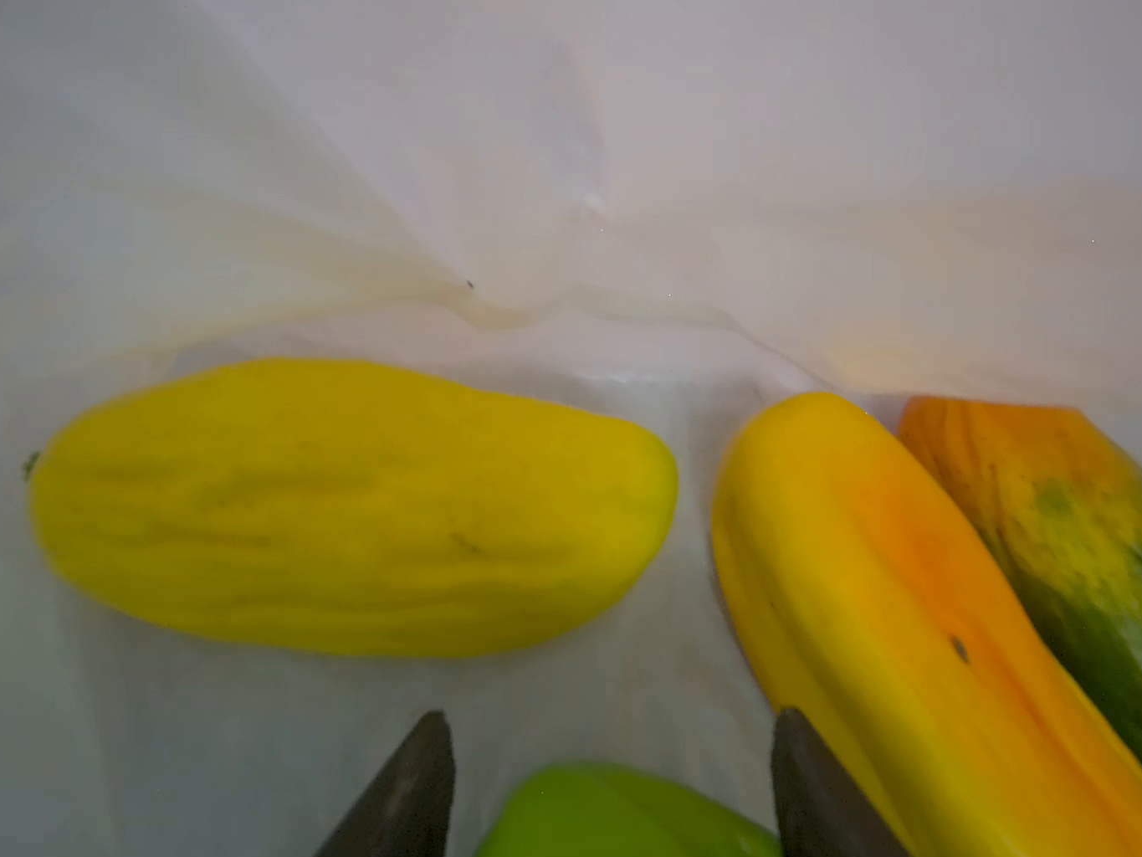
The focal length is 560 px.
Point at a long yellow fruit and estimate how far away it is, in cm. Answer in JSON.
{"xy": [318, 505], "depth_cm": 10.1}
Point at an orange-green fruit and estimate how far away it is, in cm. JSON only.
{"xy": [1127, 592], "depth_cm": 12.0}
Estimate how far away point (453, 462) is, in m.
0.106
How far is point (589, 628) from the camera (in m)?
0.138
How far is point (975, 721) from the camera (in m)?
0.096
